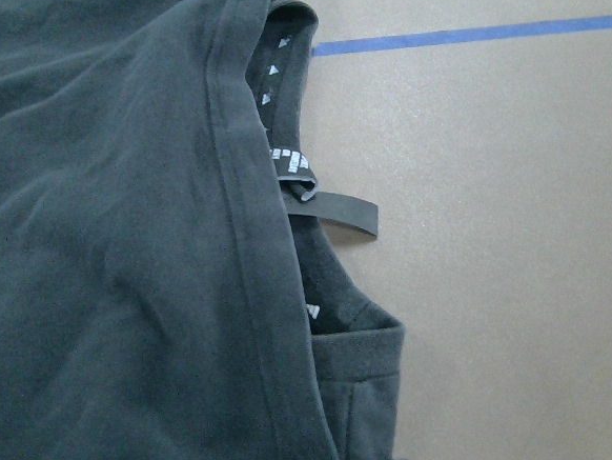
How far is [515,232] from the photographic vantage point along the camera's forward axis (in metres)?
0.208

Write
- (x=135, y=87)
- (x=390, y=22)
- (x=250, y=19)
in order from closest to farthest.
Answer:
(x=135, y=87) < (x=250, y=19) < (x=390, y=22)

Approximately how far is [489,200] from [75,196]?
179 mm

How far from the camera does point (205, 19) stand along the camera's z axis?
0.239 m

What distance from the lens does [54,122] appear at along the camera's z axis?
227mm

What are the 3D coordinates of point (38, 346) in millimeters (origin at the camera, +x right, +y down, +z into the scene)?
(-99, 43, 180)

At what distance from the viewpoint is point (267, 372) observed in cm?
17.2

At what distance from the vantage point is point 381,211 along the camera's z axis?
21.6 cm

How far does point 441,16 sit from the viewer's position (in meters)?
0.276

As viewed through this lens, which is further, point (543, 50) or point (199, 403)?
point (543, 50)

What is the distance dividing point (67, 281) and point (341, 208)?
0.376 feet

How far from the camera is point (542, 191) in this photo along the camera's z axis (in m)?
0.218

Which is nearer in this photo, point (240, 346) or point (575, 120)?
point (240, 346)

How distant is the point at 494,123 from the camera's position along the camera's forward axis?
23.7 cm

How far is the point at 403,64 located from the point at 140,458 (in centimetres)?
21.8

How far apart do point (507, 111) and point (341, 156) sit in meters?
0.087

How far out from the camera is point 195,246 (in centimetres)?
19.0

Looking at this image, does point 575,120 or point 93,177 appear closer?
point 93,177

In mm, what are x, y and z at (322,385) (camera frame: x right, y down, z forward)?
(6, 55, 172)

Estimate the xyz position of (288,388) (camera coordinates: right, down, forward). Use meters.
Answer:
(-0.006, 0.055, 0.170)

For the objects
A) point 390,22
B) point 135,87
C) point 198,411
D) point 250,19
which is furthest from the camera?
point 390,22

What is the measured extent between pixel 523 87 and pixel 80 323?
0.232 m

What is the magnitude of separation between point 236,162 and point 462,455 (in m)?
0.141
